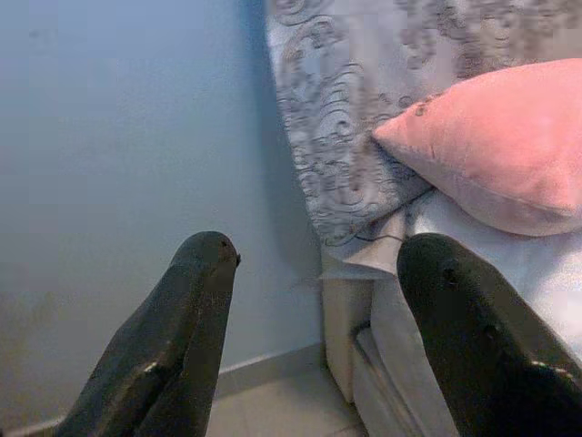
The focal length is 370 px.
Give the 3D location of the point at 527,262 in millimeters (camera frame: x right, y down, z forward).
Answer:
(248, 47, 383)

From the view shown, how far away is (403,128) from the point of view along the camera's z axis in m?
0.472

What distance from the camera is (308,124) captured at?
49.2cm

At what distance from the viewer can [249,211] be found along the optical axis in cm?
69.4

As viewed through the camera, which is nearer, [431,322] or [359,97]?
[431,322]

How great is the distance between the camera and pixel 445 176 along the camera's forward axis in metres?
0.414

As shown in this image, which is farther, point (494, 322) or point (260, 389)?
point (260, 389)

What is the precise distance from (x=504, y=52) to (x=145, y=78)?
0.533m

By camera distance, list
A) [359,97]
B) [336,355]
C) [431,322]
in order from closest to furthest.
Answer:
[431,322]
[359,97]
[336,355]

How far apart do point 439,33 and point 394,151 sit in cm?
17.9

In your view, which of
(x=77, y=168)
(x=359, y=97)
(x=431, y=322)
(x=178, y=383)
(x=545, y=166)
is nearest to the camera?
(x=178, y=383)

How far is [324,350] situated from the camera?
902mm

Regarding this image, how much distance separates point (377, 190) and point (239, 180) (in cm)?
26.4

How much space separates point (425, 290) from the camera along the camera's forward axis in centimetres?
8.9

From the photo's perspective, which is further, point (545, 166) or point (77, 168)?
point (77, 168)

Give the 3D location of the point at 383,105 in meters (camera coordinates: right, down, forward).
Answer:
(0.129, -0.156, 0.511)

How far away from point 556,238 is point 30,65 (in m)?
0.689

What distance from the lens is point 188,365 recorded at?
0.064m

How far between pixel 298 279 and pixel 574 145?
568 millimetres

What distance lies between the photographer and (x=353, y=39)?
1.548ft

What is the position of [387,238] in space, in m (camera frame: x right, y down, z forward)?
(0.134, 0.028, 0.506)

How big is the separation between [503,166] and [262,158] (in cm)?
40.0

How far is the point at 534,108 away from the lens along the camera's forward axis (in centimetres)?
36.6
